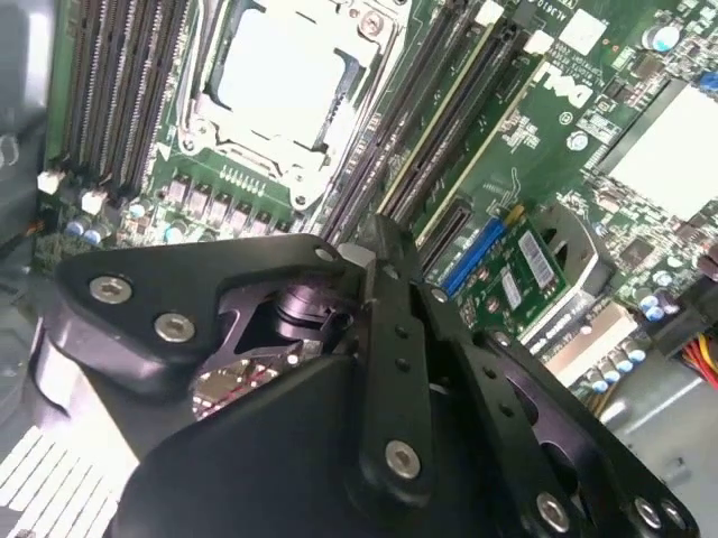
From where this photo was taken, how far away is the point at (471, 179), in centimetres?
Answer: 20.1
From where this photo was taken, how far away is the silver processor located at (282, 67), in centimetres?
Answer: 17.5
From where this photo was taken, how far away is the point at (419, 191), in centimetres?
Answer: 20.3
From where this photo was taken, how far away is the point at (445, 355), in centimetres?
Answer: 10.7
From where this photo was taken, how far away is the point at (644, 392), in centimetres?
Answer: 23.9
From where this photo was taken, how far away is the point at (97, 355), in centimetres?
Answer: 6.9
